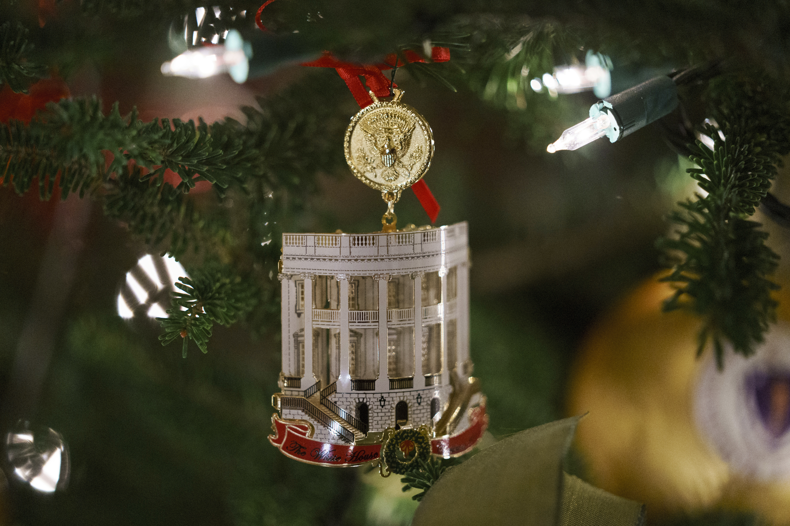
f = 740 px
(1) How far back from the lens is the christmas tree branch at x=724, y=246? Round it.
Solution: 0.18 metres.
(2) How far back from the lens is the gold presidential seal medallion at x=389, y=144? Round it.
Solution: 0.21 metres.
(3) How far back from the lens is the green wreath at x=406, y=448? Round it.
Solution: 0.20 metres.
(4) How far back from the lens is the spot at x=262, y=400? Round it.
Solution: 0.28 metres.
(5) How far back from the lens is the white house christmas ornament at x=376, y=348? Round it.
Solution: 0.20 metres.
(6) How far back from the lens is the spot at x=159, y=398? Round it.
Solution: 0.27 metres.
